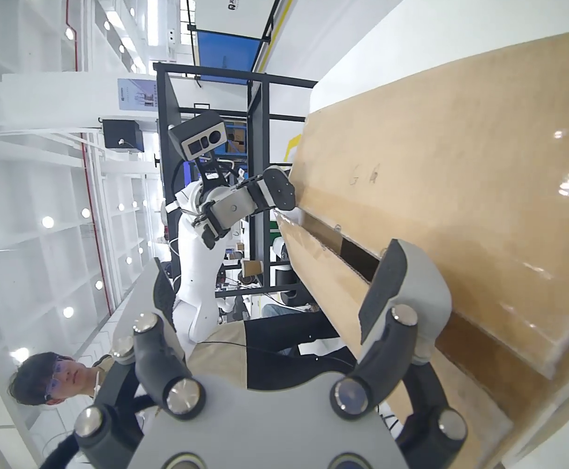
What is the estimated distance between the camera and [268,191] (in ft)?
0.957

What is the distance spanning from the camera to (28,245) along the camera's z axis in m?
2.923

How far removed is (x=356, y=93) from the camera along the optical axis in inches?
17.59

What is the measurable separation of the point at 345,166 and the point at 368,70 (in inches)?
13.52

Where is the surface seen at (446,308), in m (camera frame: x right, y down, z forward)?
(0.055, 0.026, 0.076)

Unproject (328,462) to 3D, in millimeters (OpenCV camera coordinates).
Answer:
(9, 48, 45)

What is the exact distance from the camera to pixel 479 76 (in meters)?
0.098

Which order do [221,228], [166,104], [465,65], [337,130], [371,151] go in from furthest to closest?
[166,104] → [221,228] → [337,130] → [371,151] → [465,65]

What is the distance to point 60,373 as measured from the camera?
2.455 ft

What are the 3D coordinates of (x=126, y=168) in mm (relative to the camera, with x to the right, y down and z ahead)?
(-3071, -1245, 4158)

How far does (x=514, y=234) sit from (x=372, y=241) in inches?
3.07

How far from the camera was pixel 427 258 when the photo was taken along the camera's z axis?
0.291 feet

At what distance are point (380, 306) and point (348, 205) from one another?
12.0cm

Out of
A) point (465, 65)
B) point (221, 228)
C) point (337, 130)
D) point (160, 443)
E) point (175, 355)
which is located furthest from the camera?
point (221, 228)

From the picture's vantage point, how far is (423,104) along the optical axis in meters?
0.127

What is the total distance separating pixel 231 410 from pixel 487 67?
166 millimetres

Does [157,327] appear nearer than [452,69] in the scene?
Yes

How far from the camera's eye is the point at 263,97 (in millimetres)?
726

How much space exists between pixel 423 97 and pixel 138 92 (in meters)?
3.852

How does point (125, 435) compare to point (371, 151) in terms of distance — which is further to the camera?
point (371, 151)

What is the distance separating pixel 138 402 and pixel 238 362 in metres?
0.892

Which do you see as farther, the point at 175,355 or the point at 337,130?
the point at 337,130

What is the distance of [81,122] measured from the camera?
103.76 inches
